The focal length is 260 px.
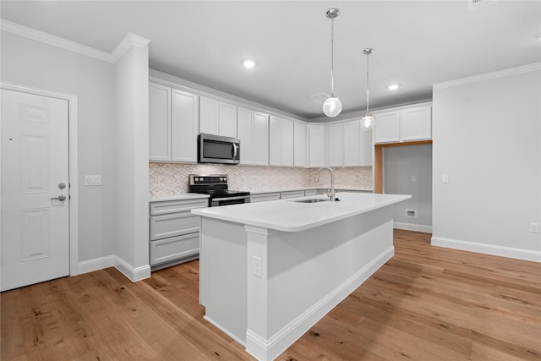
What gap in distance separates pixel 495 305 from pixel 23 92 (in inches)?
195

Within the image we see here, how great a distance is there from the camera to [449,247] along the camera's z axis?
407 cm

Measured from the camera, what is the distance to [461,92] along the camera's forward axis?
3941 mm

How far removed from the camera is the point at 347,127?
568cm

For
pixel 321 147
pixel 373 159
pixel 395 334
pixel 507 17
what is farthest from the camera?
pixel 321 147

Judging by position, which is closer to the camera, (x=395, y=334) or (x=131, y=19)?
(x=395, y=334)

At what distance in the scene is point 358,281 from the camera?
105 inches

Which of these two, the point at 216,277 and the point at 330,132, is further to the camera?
the point at 330,132

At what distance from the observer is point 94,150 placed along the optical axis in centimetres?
305

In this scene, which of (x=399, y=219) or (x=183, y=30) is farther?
(x=399, y=219)

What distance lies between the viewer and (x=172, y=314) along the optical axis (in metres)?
2.11

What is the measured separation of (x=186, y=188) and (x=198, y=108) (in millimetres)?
1241

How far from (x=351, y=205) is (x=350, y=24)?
1.78m

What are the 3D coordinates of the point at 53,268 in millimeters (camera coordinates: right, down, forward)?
(-2370, 961, 2795)

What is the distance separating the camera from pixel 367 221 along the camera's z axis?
2.87m

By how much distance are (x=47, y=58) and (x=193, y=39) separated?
1564 millimetres

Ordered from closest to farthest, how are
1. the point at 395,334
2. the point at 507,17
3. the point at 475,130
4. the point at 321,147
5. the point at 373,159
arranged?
the point at 395,334 → the point at 507,17 → the point at 475,130 → the point at 373,159 → the point at 321,147

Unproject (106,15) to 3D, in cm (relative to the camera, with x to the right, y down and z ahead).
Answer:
(-155, -155, 240)

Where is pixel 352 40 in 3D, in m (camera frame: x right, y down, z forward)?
(0.90, -1.54, 2.81)

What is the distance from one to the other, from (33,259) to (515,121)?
6.18 meters

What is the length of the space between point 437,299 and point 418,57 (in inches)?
111

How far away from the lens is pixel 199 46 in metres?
2.98

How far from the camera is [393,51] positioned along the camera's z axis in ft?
10.2
